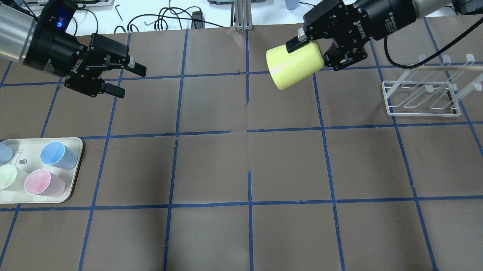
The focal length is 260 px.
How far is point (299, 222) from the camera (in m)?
0.754
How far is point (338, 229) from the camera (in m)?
0.743
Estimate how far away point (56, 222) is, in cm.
79.5
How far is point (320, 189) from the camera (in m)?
0.793
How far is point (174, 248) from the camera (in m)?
0.746
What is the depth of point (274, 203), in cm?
77.8
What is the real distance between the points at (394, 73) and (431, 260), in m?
0.604
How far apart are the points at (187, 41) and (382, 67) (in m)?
0.747
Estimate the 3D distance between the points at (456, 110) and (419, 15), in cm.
67.3
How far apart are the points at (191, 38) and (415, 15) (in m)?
0.865
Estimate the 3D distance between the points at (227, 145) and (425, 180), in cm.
61.0
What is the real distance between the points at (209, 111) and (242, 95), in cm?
13.3
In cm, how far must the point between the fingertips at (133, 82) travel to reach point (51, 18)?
16.2
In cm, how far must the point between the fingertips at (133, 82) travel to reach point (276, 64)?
28.7
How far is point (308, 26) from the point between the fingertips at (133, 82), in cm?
34.7
